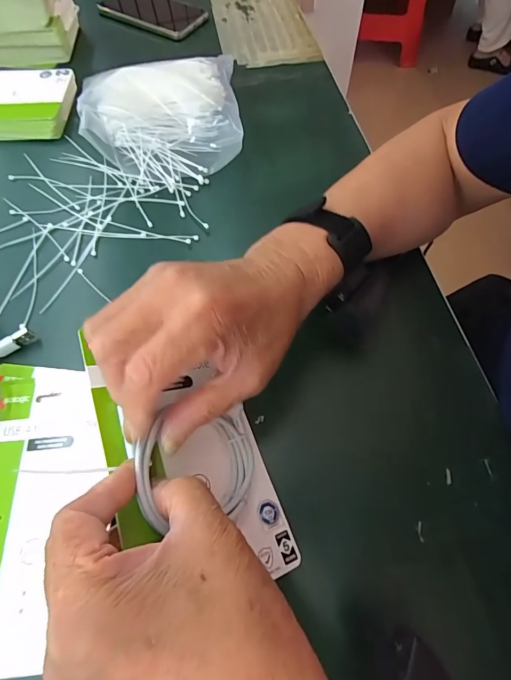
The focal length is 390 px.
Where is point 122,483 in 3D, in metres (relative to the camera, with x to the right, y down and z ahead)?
(-0.067, 0.071, 0.206)

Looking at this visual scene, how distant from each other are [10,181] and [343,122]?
378 millimetres

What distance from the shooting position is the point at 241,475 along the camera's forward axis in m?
0.254

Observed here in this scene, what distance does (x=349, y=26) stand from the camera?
54.77 inches

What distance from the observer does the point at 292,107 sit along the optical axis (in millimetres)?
459

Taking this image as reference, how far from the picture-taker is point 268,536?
0.254 m

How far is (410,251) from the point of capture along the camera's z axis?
0.349 metres

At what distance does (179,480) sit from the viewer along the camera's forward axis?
0.703 ft

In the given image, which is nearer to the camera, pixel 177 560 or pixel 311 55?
pixel 177 560

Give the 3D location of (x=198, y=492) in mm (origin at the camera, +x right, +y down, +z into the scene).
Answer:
(-29, 75, 206)

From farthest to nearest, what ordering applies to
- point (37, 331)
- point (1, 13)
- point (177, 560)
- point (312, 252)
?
point (1, 13), point (37, 331), point (312, 252), point (177, 560)

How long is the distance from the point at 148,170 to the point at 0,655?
406mm

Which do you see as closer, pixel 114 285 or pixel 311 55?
pixel 114 285

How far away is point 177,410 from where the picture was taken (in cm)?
22.7

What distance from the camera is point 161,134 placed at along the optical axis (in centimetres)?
43.2

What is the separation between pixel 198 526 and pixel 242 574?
2.8cm

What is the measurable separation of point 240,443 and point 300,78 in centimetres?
46.6

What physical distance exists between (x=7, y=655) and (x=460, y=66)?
2316mm

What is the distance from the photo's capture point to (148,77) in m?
0.418

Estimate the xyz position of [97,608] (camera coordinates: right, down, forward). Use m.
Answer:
(-0.057, 0.097, 0.151)

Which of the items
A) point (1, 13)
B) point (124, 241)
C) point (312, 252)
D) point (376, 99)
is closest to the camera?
point (312, 252)

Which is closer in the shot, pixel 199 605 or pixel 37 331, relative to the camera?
pixel 199 605

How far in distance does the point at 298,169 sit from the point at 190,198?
0.426 feet
